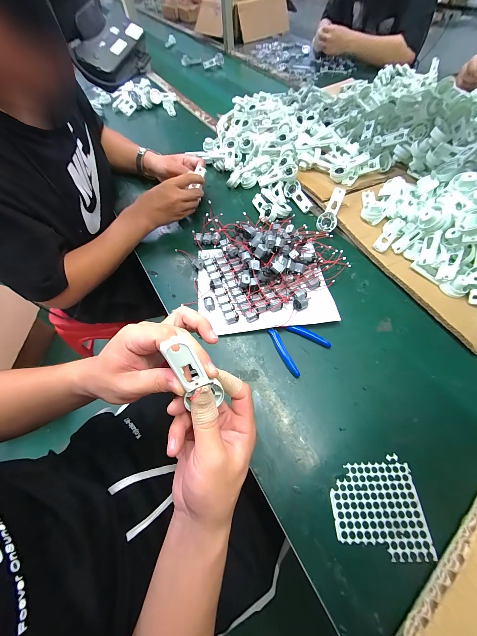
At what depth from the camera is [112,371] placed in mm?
236

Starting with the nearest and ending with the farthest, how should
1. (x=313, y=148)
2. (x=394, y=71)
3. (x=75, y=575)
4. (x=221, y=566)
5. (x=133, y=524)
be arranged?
1. (x=221, y=566)
2. (x=75, y=575)
3. (x=133, y=524)
4. (x=313, y=148)
5. (x=394, y=71)

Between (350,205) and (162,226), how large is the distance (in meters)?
0.420

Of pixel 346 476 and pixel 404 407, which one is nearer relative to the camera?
pixel 346 476

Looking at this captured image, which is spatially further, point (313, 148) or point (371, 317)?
point (313, 148)

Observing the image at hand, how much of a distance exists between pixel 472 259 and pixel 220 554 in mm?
546

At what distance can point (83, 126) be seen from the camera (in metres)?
0.515

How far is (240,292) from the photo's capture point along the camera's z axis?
1.441 feet

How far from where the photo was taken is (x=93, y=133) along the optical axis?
54.9 centimetres

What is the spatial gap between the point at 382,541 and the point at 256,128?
850 millimetres

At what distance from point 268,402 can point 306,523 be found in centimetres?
14.4

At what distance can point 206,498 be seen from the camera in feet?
0.680

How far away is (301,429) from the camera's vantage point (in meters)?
0.335

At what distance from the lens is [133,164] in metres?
0.614

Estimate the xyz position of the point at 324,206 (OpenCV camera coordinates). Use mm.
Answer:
(190, -246, 521)

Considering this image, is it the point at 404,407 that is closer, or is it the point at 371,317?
the point at 404,407

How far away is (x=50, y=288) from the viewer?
0.436 meters

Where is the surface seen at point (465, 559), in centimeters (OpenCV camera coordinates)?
(10.7, 11.3, 11.1)

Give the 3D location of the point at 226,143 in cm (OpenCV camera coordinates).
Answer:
(-3.3, -46.3, 62.9)

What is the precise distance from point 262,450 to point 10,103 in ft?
2.177

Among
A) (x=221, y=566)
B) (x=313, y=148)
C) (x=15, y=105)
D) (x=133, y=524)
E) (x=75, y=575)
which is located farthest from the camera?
(x=313, y=148)

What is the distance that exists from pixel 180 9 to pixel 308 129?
1.762 meters

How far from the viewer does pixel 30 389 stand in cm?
29.3
